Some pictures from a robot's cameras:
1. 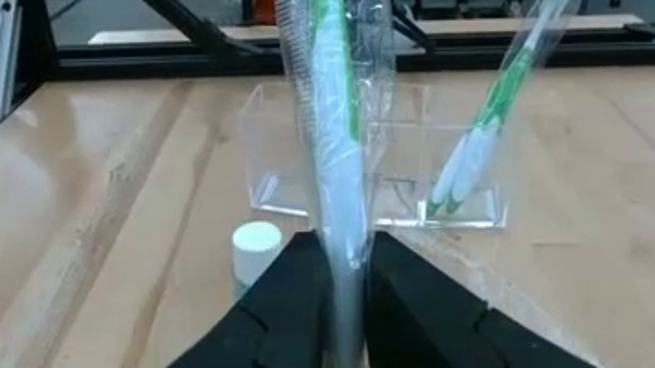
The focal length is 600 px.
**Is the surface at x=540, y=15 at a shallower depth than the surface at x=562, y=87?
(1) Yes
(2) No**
1

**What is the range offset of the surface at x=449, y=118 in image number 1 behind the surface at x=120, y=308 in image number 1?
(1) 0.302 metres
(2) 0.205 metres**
2

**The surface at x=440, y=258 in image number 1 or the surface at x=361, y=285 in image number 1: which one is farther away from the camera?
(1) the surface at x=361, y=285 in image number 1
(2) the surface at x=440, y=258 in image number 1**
2

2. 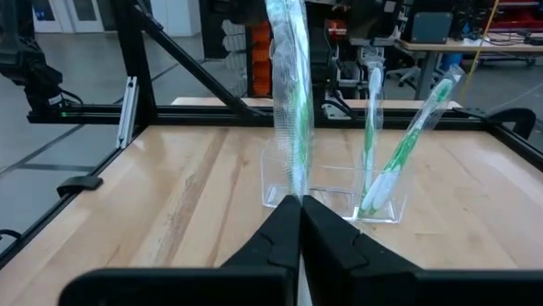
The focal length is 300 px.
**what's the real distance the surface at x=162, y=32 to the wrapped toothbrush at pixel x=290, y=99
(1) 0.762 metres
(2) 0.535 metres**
2

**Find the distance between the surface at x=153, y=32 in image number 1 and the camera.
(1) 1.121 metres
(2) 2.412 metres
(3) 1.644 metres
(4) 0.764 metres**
4

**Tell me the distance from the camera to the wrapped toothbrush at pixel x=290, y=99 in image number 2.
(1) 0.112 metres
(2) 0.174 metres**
1

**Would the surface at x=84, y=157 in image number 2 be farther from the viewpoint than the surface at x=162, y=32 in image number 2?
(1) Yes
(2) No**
1

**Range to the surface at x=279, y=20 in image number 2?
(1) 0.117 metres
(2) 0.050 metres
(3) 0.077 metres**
1

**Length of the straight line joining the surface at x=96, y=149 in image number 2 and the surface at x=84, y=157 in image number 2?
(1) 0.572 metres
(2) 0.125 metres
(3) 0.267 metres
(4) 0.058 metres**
2

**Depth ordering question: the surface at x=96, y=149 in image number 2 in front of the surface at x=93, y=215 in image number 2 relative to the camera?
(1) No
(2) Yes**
1

